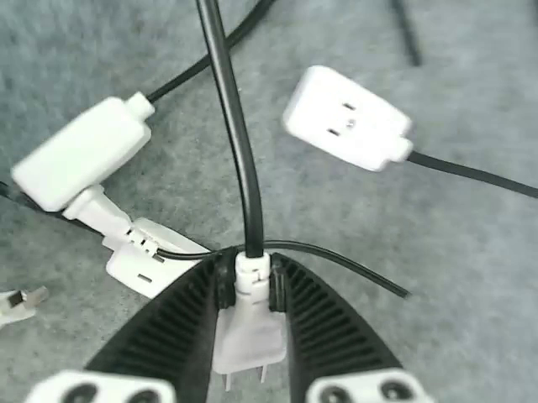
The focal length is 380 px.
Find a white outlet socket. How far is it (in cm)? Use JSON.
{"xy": [346, 117], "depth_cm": 16.1}
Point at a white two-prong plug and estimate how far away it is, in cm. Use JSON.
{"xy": [245, 332], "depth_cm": 12.6}
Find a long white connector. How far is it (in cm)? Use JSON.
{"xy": [80, 164], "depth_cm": 14.3}
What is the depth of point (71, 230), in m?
0.18
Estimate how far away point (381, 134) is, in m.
0.17
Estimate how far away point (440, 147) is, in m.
0.19
